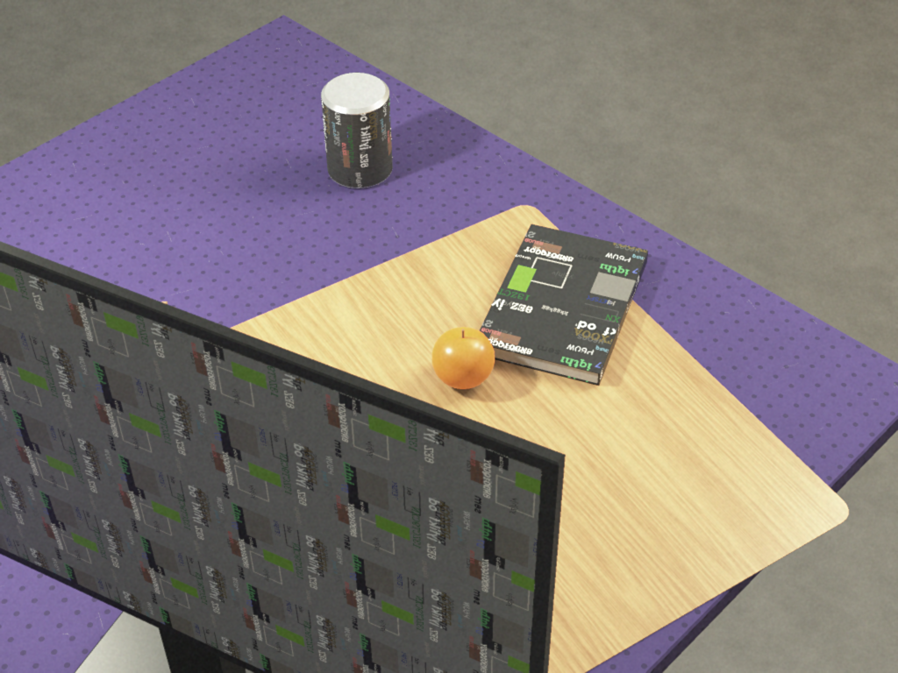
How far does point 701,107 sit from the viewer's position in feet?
10.54

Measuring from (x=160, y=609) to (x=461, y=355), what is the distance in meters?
0.42

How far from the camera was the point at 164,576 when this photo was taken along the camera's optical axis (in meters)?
0.99

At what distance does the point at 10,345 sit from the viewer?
0.88 meters

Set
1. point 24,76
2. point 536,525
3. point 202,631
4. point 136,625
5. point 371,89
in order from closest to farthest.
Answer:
1. point 536,525
2. point 202,631
3. point 136,625
4. point 371,89
5. point 24,76

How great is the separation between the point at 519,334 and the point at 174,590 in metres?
0.52

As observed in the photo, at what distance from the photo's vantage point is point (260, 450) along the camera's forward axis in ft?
2.69

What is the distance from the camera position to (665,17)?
11.392 ft

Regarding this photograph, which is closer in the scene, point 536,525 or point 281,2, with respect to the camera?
point 536,525

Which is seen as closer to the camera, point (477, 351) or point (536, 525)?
point (536, 525)

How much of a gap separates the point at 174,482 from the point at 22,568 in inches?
16.06

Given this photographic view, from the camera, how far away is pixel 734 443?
1325mm

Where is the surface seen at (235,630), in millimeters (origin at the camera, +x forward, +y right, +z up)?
(992, -149, -205)

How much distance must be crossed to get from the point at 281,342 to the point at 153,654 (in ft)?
1.22

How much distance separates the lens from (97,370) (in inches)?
33.33

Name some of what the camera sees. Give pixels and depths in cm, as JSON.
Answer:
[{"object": "can", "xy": [357, 130], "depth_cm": 153.0}]

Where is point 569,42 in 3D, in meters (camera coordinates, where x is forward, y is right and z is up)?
(3.398, 0.289, 0.704)

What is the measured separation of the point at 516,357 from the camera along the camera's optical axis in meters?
1.39
